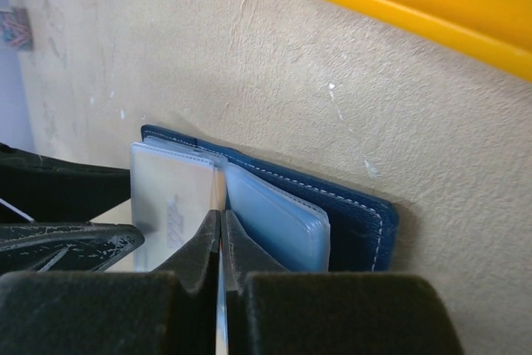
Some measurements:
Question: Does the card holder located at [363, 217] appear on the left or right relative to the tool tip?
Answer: right

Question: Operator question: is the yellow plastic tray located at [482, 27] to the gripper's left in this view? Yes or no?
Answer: No.

